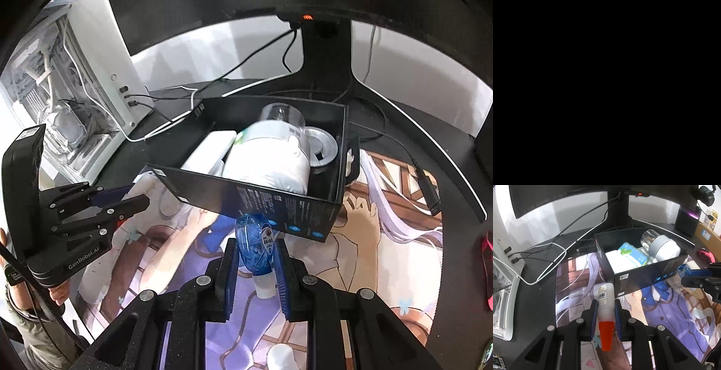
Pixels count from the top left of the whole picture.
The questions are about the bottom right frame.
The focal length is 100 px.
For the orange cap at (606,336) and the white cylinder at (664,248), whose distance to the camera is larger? The white cylinder lies farther out.
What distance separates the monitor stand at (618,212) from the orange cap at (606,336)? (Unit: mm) Looks like 406mm.
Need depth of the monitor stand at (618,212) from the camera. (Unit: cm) The depth is 32.5cm.
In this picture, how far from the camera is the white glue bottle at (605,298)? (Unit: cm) The white glue bottle at (605,298) sits about 11.4cm away.
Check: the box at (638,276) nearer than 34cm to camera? Yes
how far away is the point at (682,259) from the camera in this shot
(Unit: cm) About 15.6cm.
